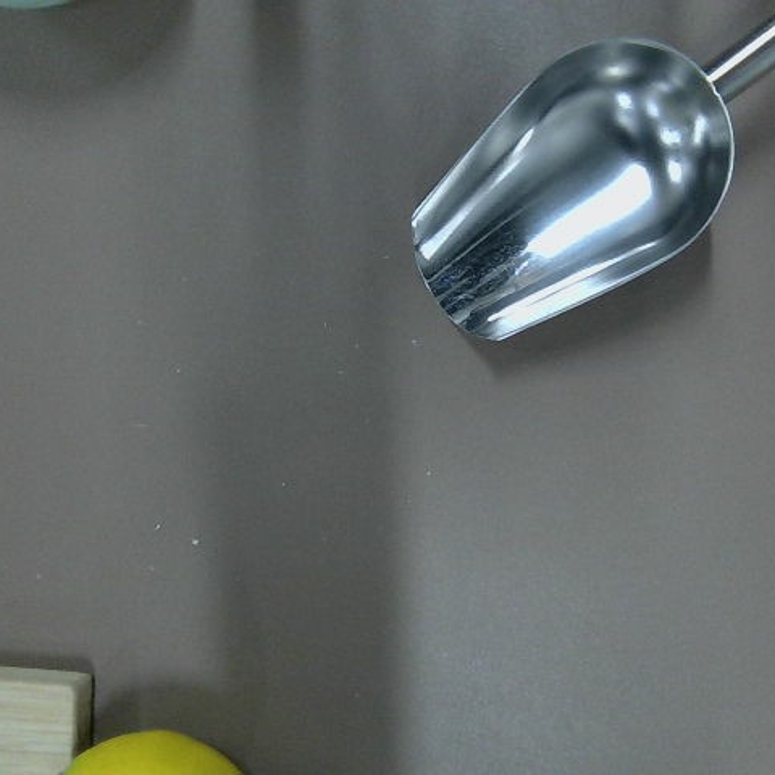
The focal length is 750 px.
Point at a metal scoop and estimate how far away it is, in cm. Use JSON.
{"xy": [599, 173], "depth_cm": 33.4}
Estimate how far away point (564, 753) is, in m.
0.359
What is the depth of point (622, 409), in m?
0.359
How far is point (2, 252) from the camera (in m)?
0.372
